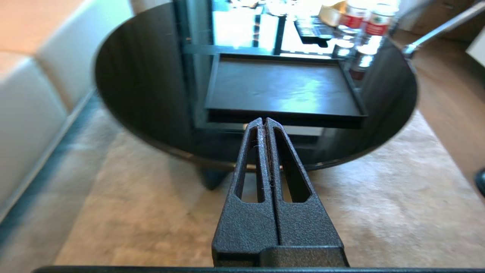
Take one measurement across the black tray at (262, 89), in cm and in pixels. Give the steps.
Actual size: about 36.7 cm
Opposite edges: (208, 87), (358, 94)
Size in pixels = sqrt((358 - 208)^2 + (94 - 87)^2) = 150 px
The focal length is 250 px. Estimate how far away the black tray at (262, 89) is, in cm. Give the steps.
Depth = focal length * actual size / size in pixels = 250 * 36.7 / 150 = 61.2 cm
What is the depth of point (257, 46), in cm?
78.1
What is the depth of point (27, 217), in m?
0.83
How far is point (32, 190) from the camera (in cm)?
91.0
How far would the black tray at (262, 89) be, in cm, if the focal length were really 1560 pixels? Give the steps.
Depth = focal length * actual size / size in pixels = 1560 * 36.7 / 150 = 381.7 cm
